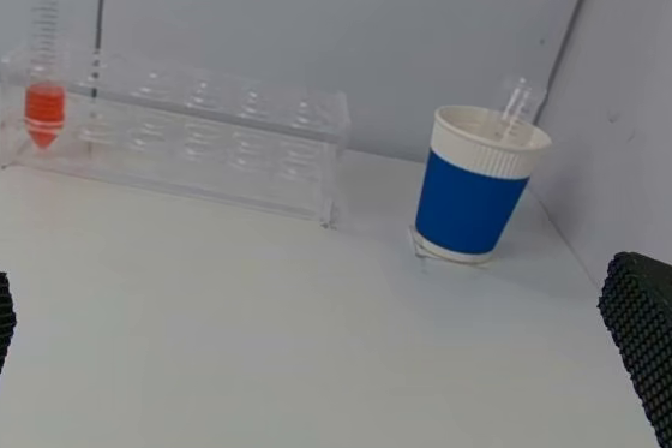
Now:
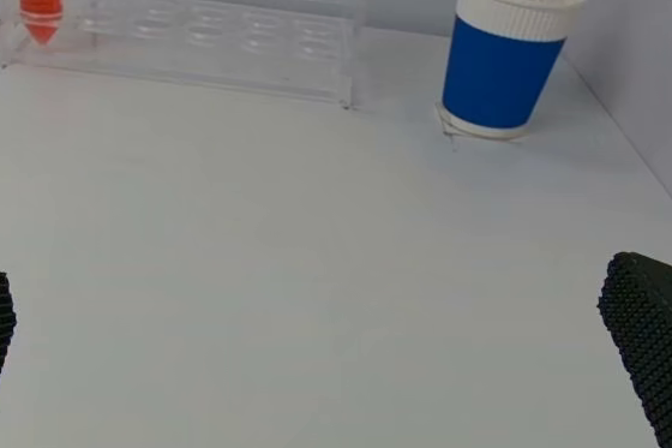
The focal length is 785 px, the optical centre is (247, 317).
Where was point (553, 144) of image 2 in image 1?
[518, 271]
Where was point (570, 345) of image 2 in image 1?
out of view
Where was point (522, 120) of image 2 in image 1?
[489, 247]
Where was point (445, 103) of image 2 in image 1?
[418, 228]
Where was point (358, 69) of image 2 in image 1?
[338, 190]
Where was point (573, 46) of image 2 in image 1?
[536, 184]
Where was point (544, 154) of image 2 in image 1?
[510, 279]
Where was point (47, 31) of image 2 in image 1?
[47, 138]
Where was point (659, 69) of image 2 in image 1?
[615, 208]
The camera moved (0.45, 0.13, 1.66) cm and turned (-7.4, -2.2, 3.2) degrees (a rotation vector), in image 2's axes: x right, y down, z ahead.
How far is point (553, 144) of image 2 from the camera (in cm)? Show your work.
Match in image 1: (518, 271)
Lens distortion: small
Corrected for the turn = (518, 271) rotated by (7.4, 2.2, -3.2) degrees = (551, 150)
Parallax in y = 150 - 144 = 6 px, too small to triangulate
Estimated depth ≈ 51.5 cm
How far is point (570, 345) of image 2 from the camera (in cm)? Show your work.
Match in image 1: out of view, so can't triangulate
Estimated depth ≈ 34.9 cm
